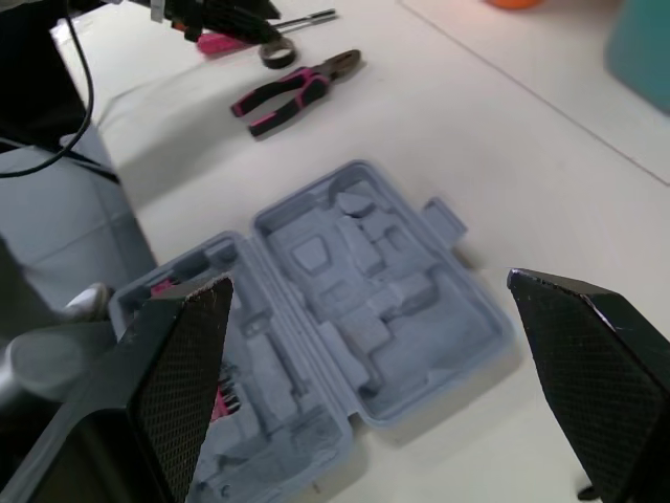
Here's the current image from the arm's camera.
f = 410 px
[request] What's the range from the camera to the tape roll at column 277, row 51?
a. 94.9 cm b. 188.1 cm c. 47.9 cm d. 24.2 cm
[reply] c.
[request] What's the range from the camera to the spot at column 402, row 473?
a. 45.2 cm b. 26.1 cm
[reply] b.
[request] What's the range from the camera to the spot at column 210, row 180?
a. 87.4 cm b. 186.5 cm c. 41.0 cm
[reply] c.
[request] What's the range from the camera to the spot at column 144, row 215?
a. 66.0 cm b. 40.3 cm c. 108.1 cm d. 177.0 cm
[reply] b.
[request] What's the range from the camera to the spot at column 201, row 104?
a. 78.4 cm b. 46.7 cm
[reply] b.
[request] What's the range from the camera to the spot at column 371, row 334?
a. 49.8 cm b. 29.9 cm
[reply] b.
